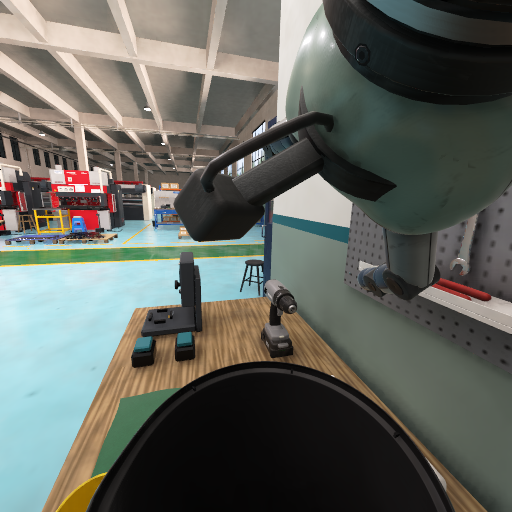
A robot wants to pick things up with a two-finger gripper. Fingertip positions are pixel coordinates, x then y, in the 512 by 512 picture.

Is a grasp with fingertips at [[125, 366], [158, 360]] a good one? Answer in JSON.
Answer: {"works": false, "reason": "misses"}

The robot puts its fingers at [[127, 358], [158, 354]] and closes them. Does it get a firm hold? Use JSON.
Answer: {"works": true}

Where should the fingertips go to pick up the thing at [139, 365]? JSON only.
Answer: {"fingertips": [[130, 354], [160, 349]]}

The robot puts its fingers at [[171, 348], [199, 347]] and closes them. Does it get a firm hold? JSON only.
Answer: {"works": true}

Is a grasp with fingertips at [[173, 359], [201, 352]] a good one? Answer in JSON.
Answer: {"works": false, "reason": "misses"}

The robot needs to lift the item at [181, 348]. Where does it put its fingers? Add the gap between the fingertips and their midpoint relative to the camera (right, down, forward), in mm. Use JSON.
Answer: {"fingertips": [[172, 348], [198, 345]], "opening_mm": 79, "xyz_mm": [-223, 286, 774]}

